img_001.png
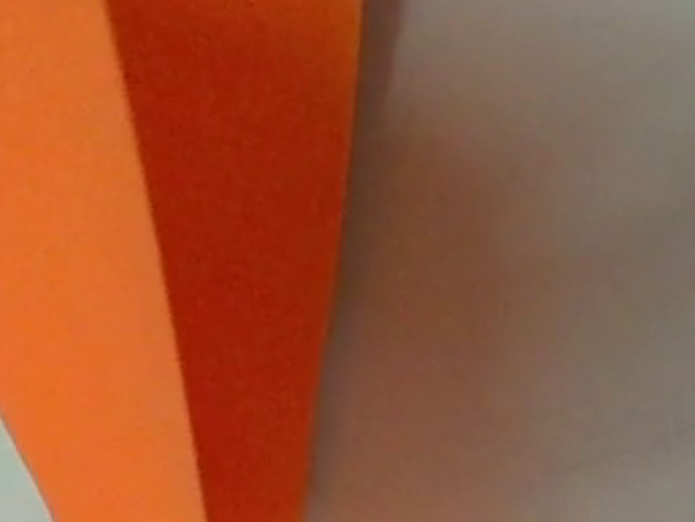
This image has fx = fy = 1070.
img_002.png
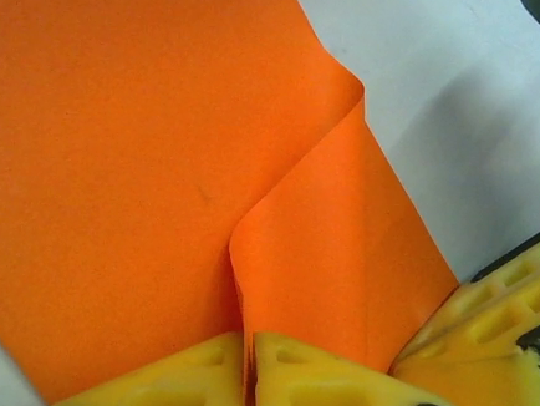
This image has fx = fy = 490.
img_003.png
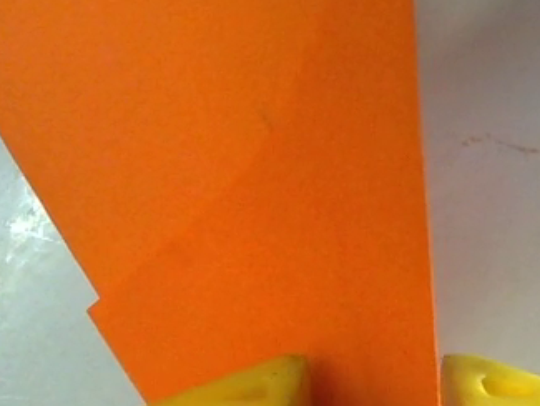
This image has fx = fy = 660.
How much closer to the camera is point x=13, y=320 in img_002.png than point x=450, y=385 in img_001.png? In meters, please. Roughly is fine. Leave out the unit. 0.04
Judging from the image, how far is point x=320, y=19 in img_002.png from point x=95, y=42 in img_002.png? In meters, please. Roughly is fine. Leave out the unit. 0.06
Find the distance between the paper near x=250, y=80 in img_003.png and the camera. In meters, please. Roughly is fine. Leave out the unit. 0.11
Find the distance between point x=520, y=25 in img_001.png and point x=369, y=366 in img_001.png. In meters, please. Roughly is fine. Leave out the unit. 0.04
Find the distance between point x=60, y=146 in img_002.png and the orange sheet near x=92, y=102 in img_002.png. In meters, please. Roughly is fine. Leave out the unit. 0.01
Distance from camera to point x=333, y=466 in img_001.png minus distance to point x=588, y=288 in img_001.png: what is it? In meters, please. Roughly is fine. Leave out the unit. 0.03
